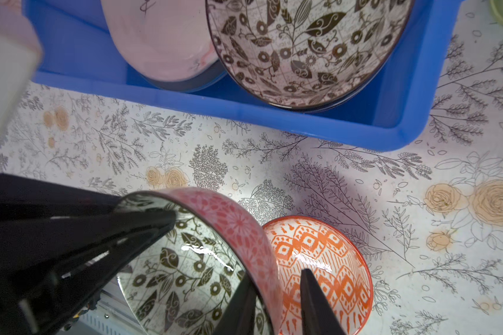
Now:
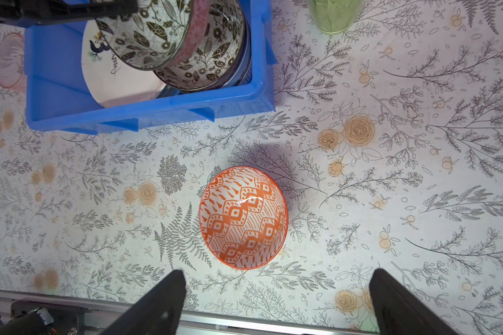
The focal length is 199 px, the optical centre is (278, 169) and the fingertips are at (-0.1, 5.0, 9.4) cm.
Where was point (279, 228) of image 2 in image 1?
[342, 295]
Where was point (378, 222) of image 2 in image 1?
[476, 327]
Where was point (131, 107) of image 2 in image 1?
[173, 98]
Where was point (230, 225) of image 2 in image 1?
[276, 263]
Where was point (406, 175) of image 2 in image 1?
out of view
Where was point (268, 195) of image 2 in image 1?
[336, 247]
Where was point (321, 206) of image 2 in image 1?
[400, 279]
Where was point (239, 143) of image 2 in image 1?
[304, 160]
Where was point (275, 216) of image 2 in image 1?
[337, 274]
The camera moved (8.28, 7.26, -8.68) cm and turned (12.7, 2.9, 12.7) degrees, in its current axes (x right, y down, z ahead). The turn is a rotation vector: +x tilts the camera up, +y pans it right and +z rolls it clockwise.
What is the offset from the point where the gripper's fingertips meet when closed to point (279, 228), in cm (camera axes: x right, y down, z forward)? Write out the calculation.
In image 1: (342, 295)
Lens distortion: small
Corrected for the turn = (342, 295) rotated by (-12.7, -2.9, -12.7) degrees = (377, 344)
Parallax in y = 344 - 228 = 116 px
Pixels from centre = 344 - 169 = 175 px
Depth = (focal length * move down - pixels from centre * move ahead) / parallax = (199 * 7.26 - 175 * (-8.68)) / 116 = (1444.74 - (-1519)) / 116 = 2963.74 / 116 = 25.5 cm
Right of the camera ~ 0.2 cm
Down from the camera ~ 7.1 cm
Offset = (right, down, depth) - fingertips = (0.2, 7.1, 25.5) - (-0.1, 5.0, 9.4) = (0.3, 2.1, 16.1) cm
Would closing now pinch that exact spot? no
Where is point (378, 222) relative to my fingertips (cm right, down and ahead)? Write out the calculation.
In image 1: (476, 327)
Lens distortion: small
Corrected for the turn = (476, 327) rotated by (-12.7, -2.9, -12.7) degrees = (532, 343)
Parallax in x = 532 - 378 = 154 px
Pixels from centre = 532 - 278 = 254 px
Depth = (focal length * move right - pixels from centre * move ahead) / parallax = (199 * 8.28 - 254 * (-8.68)) / 154 = (1647.72 - (-2204.72)) / 154 = 3852.44 / 154 = 25.0 cm
Right of the camera ~ 12.6 cm
Down from the camera ~ 6.3 cm
Offset = (right, down, depth) - fingertips = (12.6, 6.3, 25.0) - (-0.1, 5.0, 9.4) = (12.7, 1.3, 15.6) cm
Would closing now pinch that exact spot? no
